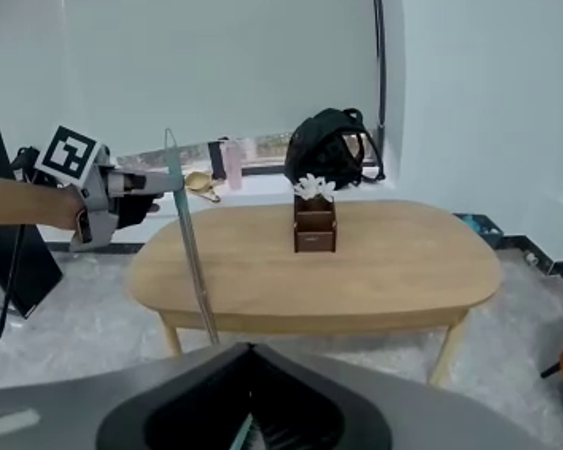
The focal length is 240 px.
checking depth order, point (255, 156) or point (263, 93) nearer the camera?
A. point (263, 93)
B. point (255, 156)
A. point (263, 93)
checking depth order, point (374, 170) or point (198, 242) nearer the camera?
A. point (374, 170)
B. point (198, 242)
B. point (198, 242)
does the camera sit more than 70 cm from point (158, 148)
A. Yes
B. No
A. Yes
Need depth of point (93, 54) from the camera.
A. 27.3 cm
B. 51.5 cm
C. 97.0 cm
C. 97.0 cm
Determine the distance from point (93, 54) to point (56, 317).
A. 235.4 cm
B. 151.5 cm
B. 151.5 cm
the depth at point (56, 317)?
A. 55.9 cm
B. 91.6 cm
B. 91.6 cm
